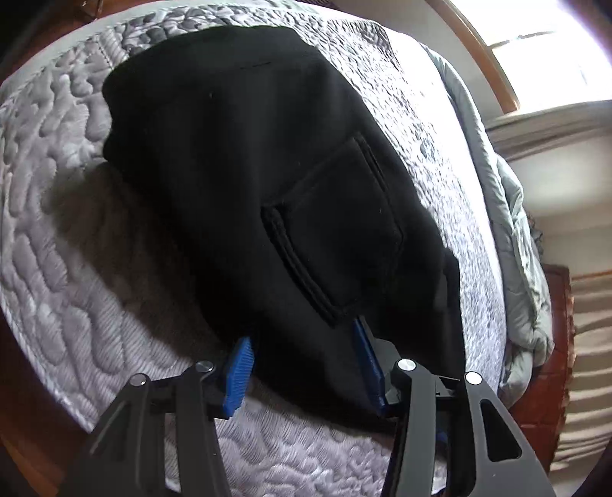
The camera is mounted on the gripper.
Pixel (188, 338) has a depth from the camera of 9.8 centimetres.
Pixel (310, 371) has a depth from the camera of 11.7 centimetres.
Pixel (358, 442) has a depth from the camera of 15.0 centimetres.
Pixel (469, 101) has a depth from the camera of 77.4 centimetres.
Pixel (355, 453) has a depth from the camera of 14.4 centimetres.
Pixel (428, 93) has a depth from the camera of 58.7 centimetres.
